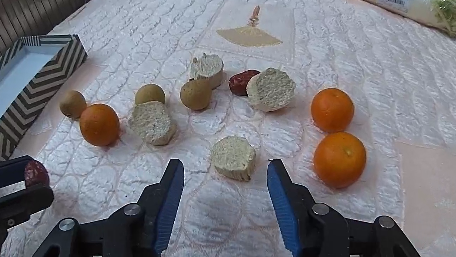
Q: If the left and right halves of the photo were swapped, would the orange @ (339, 156) end up in the left half?
A: yes
Q: If the red date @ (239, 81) were mistakenly moved to exactly where the orange @ (339, 156) is, would it shift to the right or left?
A: right
Q: If an ultrasonic sensor beside the lens pinged both, which echo would return last: the red date or the orange @ (339, 156)?
A: the red date
